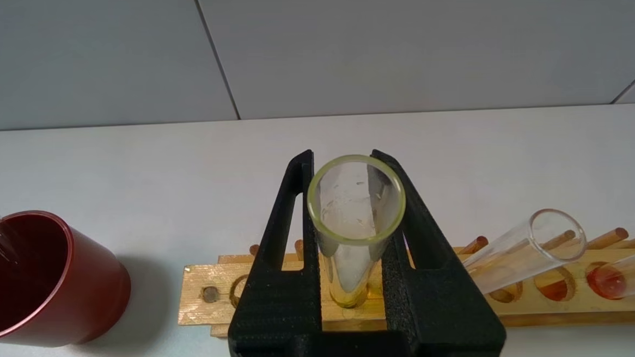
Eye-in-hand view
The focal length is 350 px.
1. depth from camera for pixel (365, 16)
0.274 m.
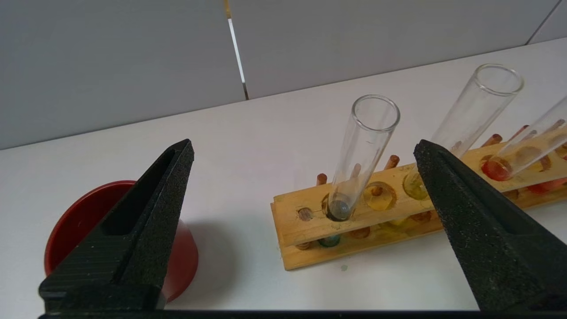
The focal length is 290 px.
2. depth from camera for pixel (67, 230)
0.201 m.
